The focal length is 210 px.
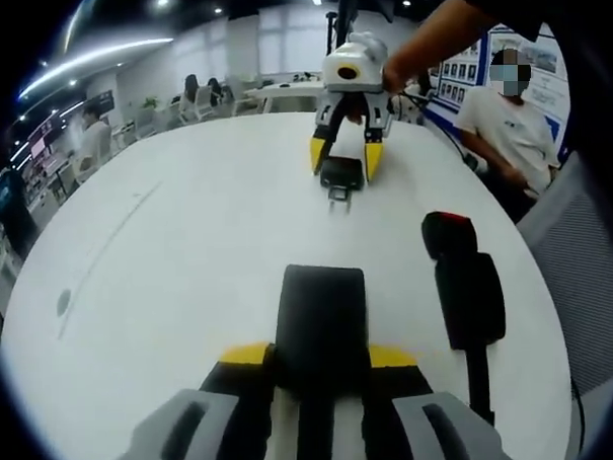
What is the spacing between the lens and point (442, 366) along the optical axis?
10.4 cm

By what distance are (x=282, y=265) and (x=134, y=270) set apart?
0.162 metres

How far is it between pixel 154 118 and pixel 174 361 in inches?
187.60

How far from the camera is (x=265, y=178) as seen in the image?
285mm

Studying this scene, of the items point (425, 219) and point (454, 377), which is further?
point (425, 219)

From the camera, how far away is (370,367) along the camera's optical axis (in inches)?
3.14

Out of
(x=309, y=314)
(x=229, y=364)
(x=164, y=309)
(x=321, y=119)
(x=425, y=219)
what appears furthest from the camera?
(x=321, y=119)

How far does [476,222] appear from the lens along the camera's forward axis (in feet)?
0.716

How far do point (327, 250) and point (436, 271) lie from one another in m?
0.098

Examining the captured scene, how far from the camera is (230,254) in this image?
7.27 inches

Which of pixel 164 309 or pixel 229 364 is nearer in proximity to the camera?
pixel 229 364

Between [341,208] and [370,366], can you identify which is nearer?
[370,366]

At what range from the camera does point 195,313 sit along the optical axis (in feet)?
0.460

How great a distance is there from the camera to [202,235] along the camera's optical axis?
20.4cm

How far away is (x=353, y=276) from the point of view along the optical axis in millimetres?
119

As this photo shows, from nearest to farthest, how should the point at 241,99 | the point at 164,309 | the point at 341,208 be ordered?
1. the point at 164,309
2. the point at 341,208
3. the point at 241,99

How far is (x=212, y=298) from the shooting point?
15.1cm

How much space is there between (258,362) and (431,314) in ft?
0.427

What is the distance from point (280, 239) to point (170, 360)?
142mm

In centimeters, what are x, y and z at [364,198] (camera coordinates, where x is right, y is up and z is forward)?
(6.9, 3.9, 24.8)

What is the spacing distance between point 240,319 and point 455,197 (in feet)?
1.036

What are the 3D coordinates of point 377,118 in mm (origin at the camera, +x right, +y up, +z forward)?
(89, 145, 238)

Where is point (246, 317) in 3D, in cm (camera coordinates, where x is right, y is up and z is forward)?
(-4.3, -6.2, 14.0)
